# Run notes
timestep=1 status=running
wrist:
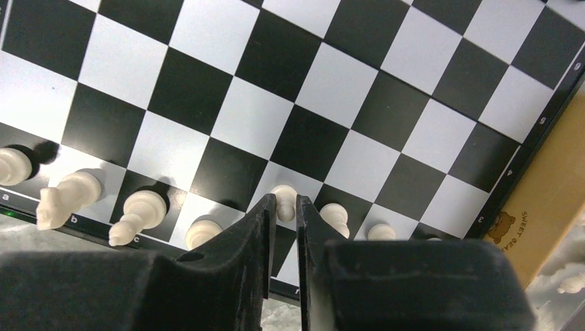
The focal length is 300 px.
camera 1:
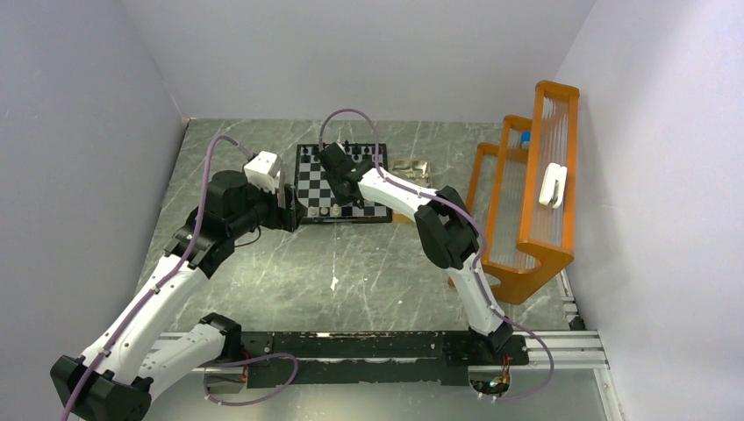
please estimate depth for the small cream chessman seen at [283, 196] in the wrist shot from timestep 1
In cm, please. 15.9 cm
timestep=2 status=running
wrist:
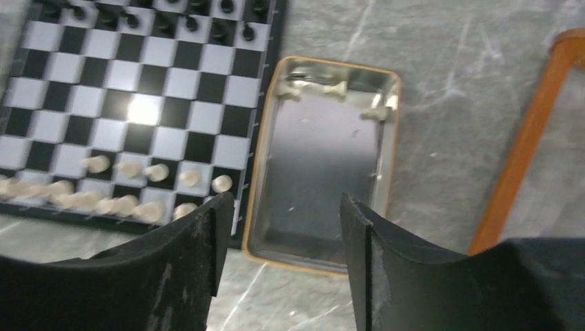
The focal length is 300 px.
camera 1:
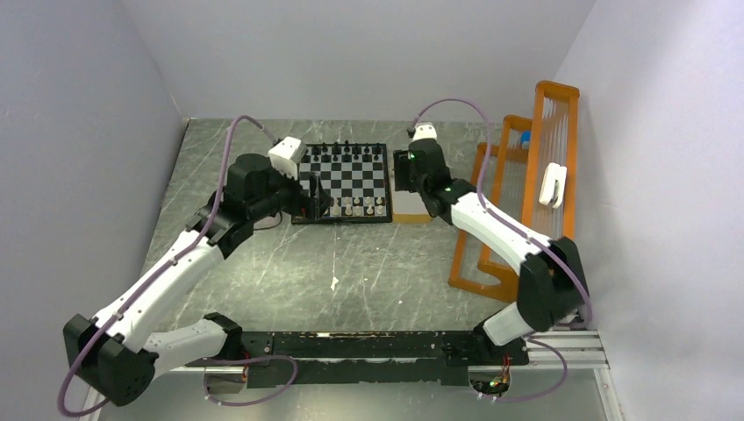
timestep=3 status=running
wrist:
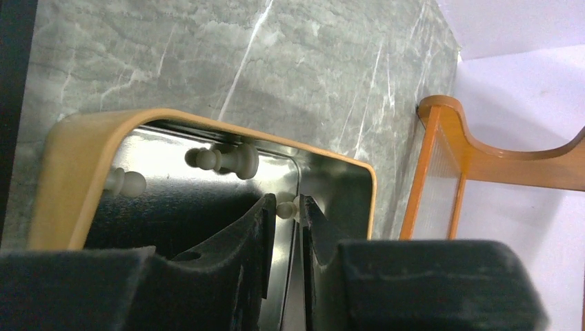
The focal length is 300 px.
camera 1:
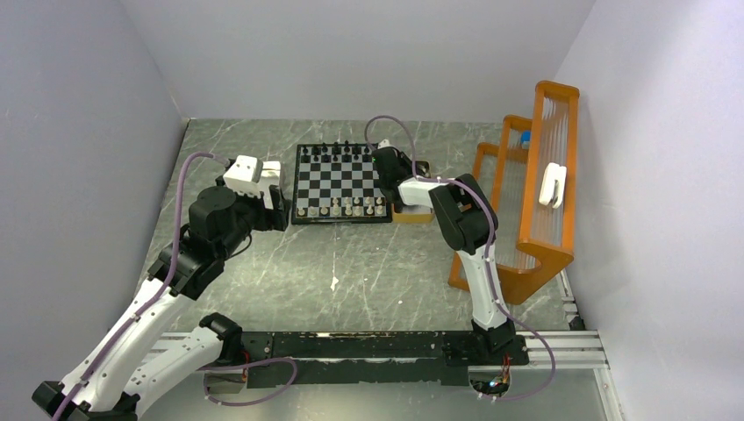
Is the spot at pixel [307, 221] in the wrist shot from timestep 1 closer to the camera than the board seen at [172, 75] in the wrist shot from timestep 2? yep
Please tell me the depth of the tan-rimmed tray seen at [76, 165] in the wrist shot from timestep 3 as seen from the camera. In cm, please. 6.1 cm
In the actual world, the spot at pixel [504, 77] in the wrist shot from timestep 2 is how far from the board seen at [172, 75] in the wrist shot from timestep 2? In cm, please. 36.5 cm
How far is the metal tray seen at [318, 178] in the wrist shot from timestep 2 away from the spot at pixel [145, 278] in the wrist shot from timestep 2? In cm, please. 24.6 cm
